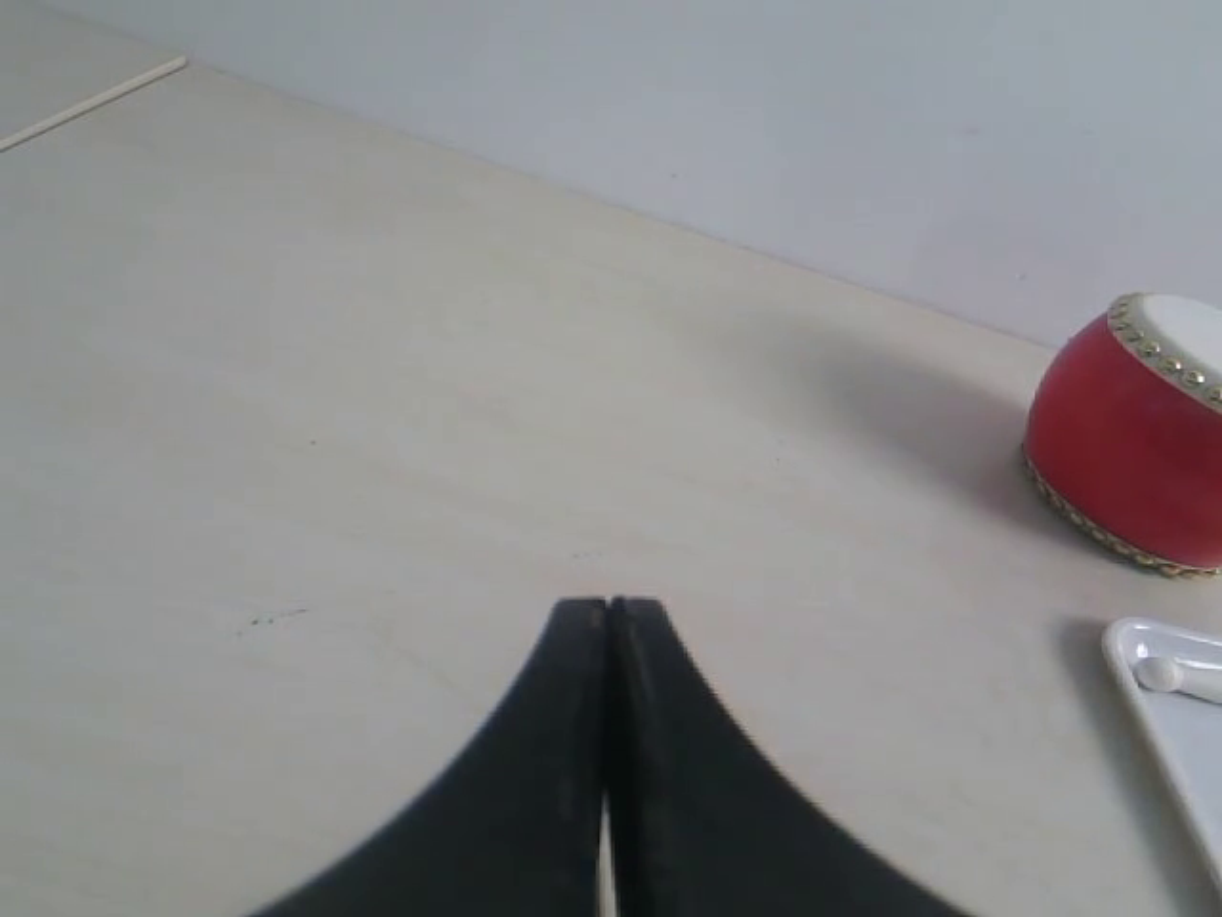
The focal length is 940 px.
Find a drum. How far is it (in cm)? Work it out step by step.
Pixel: (1121, 447)
Edge pixels: (1122, 297), (1122, 554)
Apparent size = 554 - 297 = 257 px
True size ≈ 13.4 cm
Depth = focal length × true size / apparent size = 940 × 13.4 / 257 = 49.0 cm
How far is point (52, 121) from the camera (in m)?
0.538
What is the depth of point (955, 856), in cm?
31.9
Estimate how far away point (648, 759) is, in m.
0.080
